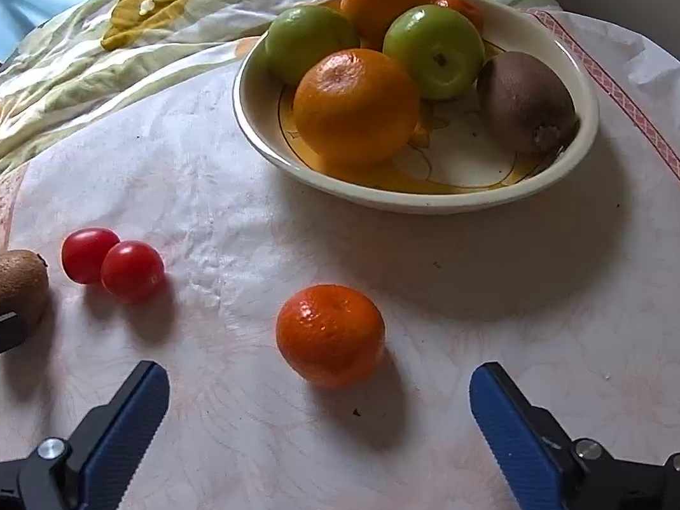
How wide does the hand have to open to take the small orange fruit @ (328, 325)?
A) 0.108 meters
B) 0.038 meters
C) 0.053 meters
D) 0.076 meters
-> B
Could you estimate how far the small orange fruit @ (328, 325) is from the camera?
A) 0.061 meters
B) 0.128 meters
C) 0.029 meters
D) 0.269 meters
-> B
Estimate the distance between the camera and the green apple @ (434, 41).
A) 0.239 meters
B) 0.163 meters
-> B
